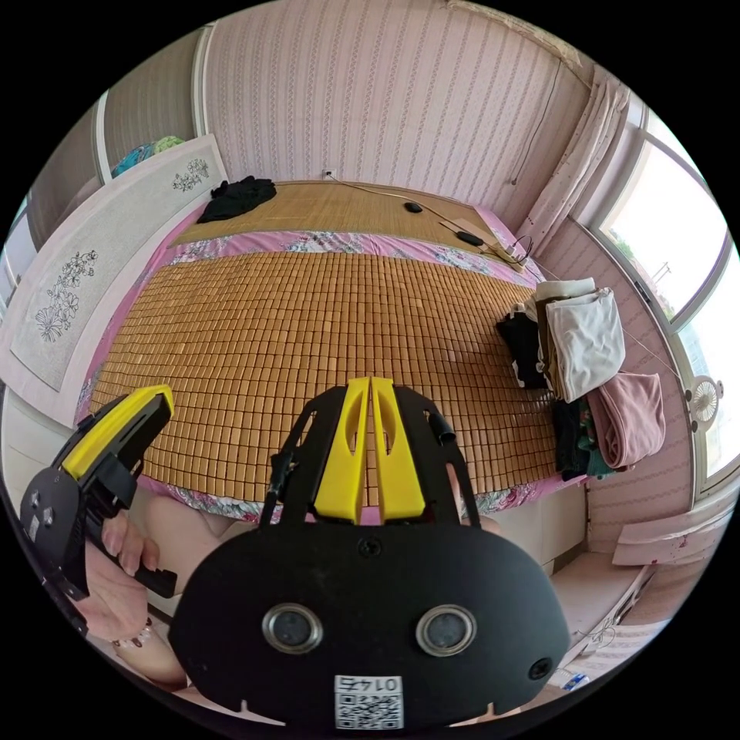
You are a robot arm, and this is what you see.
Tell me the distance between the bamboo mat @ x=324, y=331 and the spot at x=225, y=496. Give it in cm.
48.2 cm

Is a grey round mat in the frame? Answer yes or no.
no

